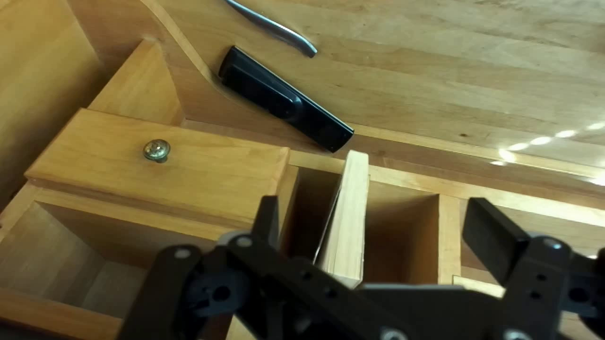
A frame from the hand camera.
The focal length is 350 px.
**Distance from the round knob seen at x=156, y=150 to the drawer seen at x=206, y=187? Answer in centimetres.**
5.1 cm

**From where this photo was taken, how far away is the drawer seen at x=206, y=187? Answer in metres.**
0.288 m

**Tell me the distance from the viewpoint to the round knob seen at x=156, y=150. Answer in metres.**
0.286 m

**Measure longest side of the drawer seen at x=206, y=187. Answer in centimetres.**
20.5 cm

